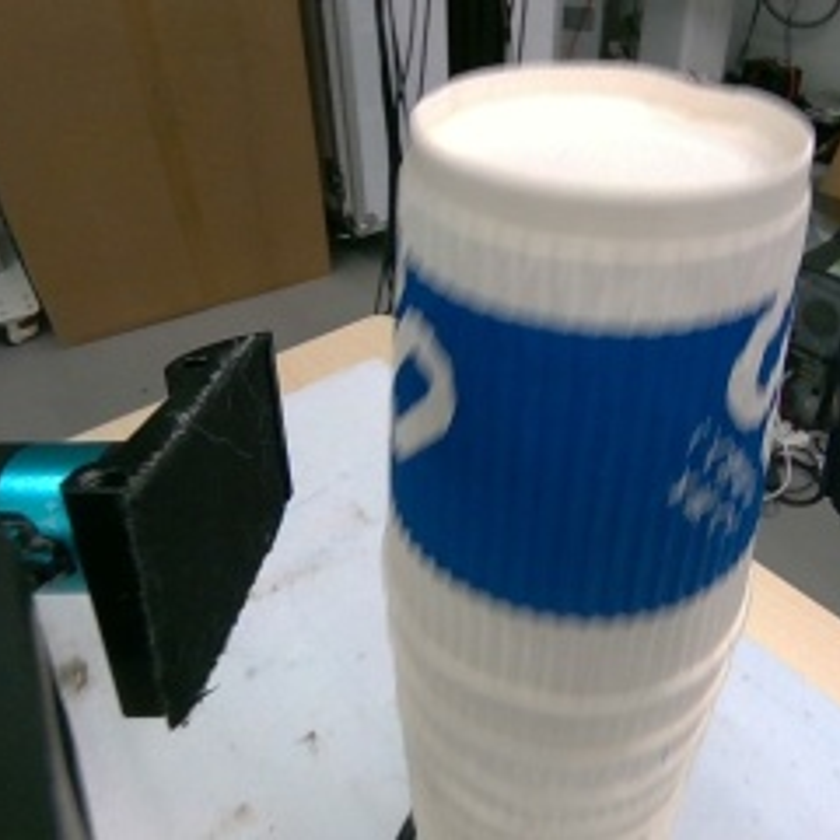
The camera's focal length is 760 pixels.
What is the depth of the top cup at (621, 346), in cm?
11.2
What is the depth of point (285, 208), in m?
2.029
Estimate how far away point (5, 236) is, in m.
2.087
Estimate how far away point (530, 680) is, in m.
0.130
